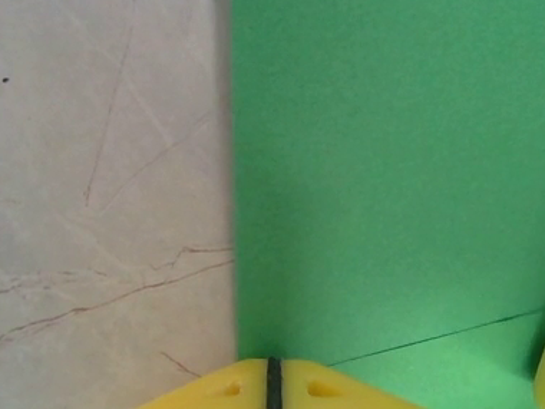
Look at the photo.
Query: Is point <465, 92> less than 5cm away from where the picture was taken?
Result: No
Query: I want to know how far point <320, 188> is from point <89, 273>. Round it.
Result: 4cm
Query: What's the depth to point <89, 273>? Round it.
Result: 8cm
Query: how far away is point <303, 319> from the camera in this shot
Round it.
Result: 9cm
Query: What's the range from the camera to point <340, 76>? Round it.
Result: 8cm
